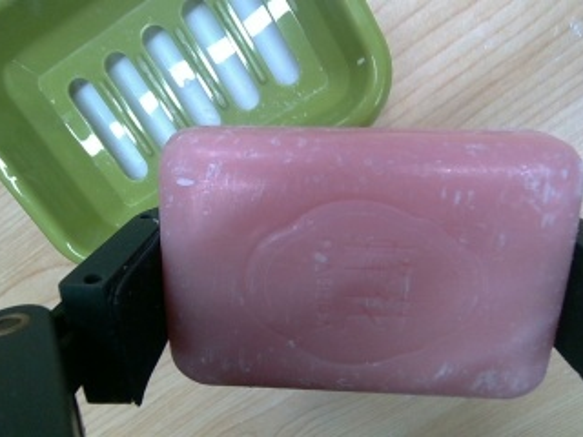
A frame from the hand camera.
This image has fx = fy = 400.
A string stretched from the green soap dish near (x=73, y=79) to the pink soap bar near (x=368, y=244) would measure 12.9cm.
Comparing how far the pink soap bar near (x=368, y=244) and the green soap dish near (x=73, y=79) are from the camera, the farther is the green soap dish.
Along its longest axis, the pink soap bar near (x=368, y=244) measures 7.5cm.
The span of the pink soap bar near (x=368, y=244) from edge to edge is 5.0cm.
